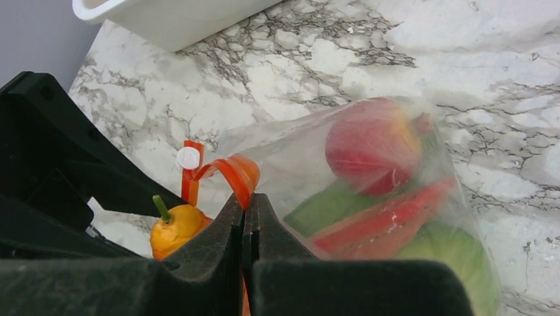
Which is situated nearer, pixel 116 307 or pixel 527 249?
pixel 116 307

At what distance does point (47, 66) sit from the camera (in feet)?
1.980

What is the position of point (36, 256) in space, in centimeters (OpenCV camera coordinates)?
(-11.5, 4.6, 15.6)

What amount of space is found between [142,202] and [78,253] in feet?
0.169

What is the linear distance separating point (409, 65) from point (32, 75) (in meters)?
0.343

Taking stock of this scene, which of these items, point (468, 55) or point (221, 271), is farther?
point (468, 55)

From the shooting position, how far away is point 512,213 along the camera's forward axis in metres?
0.313

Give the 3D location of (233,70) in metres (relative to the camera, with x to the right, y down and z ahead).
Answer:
(-0.064, -0.120, 0.470)

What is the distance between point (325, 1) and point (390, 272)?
1.496 feet

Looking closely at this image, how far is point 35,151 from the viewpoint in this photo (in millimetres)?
185

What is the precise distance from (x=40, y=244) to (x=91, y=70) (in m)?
0.536

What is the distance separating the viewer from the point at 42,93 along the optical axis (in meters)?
0.176

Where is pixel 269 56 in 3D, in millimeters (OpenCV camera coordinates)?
(-15, -134, 452)

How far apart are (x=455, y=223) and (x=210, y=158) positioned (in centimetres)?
29.2

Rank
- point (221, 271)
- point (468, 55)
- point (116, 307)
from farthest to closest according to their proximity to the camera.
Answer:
point (468, 55) > point (221, 271) > point (116, 307)

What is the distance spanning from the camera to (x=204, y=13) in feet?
1.422

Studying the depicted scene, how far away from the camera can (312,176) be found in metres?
0.387

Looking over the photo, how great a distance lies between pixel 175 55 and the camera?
52.1cm

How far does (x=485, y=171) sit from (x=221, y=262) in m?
0.326

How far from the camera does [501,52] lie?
34.4 cm

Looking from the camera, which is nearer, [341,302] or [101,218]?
[341,302]

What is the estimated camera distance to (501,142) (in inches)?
12.91

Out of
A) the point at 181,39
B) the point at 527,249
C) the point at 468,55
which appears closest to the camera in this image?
the point at 527,249
